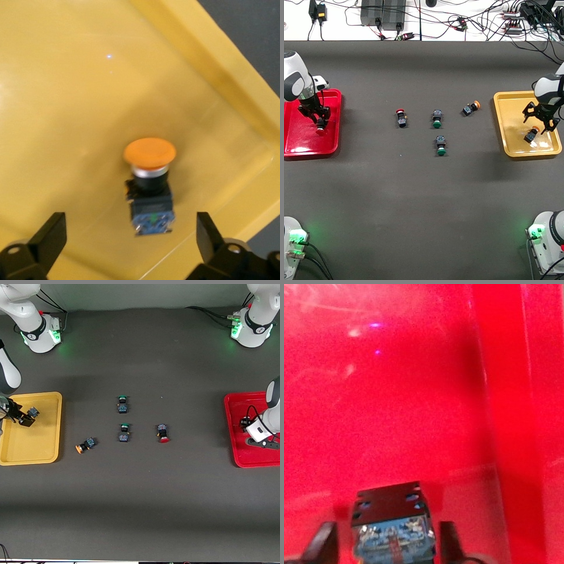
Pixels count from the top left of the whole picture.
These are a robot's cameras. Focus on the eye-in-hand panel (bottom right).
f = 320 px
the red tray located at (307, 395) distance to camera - 14 centimetres
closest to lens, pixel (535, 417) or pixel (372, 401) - Pixel (535, 417)
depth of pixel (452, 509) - 17 centimetres
